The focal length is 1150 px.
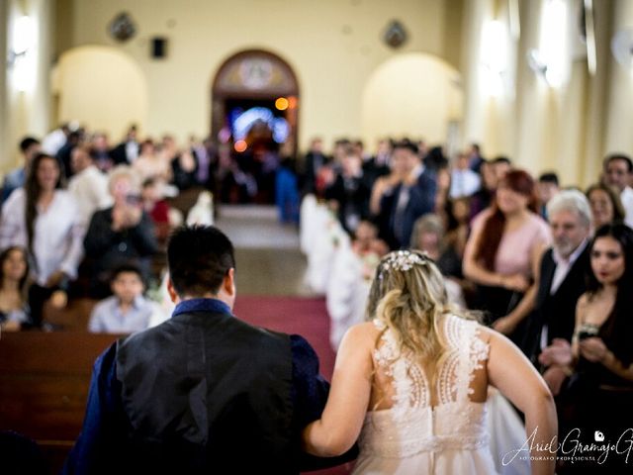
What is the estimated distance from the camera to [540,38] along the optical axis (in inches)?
656

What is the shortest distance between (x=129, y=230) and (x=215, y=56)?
15.3 metres

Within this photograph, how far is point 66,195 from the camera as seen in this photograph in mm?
8469

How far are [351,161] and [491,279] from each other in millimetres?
8531

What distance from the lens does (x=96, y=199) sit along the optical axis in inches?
478

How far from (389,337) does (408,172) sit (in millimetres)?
6138

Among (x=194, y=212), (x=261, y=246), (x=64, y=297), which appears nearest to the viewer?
(x=64, y=297)

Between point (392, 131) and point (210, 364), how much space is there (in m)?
22.4

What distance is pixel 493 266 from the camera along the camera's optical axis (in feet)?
22.3

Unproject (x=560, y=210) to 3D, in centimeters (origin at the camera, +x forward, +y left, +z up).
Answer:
(580, -123, 14)

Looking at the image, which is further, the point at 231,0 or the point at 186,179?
the point at 231,0

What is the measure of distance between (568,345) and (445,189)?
7776 mm

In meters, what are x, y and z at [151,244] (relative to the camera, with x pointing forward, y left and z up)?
(8.42, 1.21, -0.05)

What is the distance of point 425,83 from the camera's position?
82.8 feet

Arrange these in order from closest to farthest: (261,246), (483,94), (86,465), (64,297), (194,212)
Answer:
(86,465)
(64,297)
(194,212)
(261,246)
(483,94)

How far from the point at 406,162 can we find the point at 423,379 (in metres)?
6.10

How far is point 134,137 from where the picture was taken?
18.4 metres

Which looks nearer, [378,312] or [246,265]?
[378,312]

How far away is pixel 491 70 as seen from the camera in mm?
20250

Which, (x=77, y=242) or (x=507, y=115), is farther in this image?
(x=507, y=115)

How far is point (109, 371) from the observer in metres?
3.12

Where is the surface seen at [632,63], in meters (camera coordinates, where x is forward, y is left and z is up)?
(11.90, -3.28, 1.80)

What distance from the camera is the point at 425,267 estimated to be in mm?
3480
